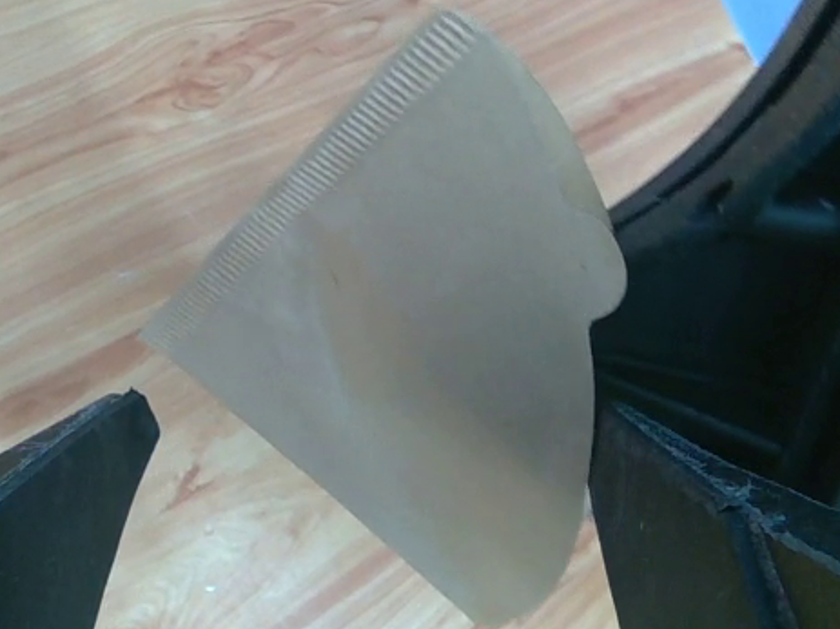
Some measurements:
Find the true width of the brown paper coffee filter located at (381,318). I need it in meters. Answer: 0.08 m.
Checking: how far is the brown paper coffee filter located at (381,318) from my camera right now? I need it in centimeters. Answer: 16 cm.
